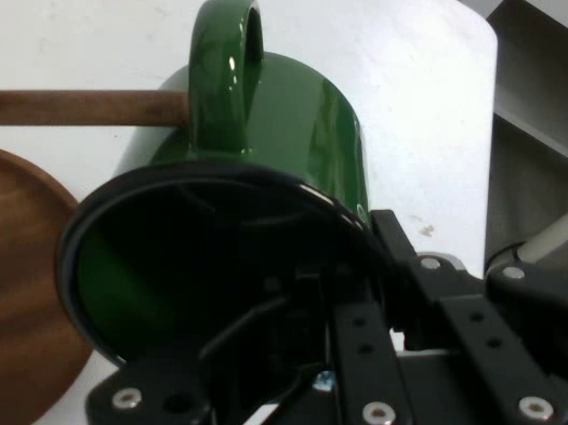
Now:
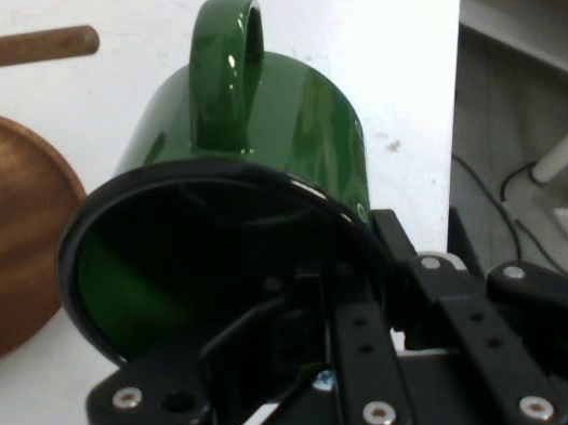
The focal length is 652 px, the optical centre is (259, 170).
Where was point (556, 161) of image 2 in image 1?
[545, 245]
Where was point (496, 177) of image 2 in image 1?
hidden
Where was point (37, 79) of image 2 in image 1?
hidden
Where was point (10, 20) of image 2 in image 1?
[37, 47]
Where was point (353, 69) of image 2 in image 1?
[388, 142]
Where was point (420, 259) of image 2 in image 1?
on the gripper
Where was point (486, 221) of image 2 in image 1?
hidden
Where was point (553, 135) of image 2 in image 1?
[541, 217]
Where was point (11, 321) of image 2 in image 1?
[4, 403]
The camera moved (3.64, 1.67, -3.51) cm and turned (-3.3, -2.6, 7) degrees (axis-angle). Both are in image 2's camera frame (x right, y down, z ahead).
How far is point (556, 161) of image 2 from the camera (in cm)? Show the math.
In image 1: (545, 245)
Lens distortion: small
Corrected for the turn = (545, 245) rotated by (3.3, 2.6, -7) degrees = (585, 171)
Parallax in x = 585 - 556 = 29 px
Pixels from centre = 585 - 259 = 326 px
Depth = (focal length × move right - pixels from centre × move ahead) / parallax = (652 × 3.64 - 326 × (-3.51)) / 29 = (2373.28 - (-1144.26)) / 29 = 3517.54 / 29 = 121.3 cm
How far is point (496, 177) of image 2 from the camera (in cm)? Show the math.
In image 1: hidden, so can't triangulate
Depth ≈ 124.9 cm
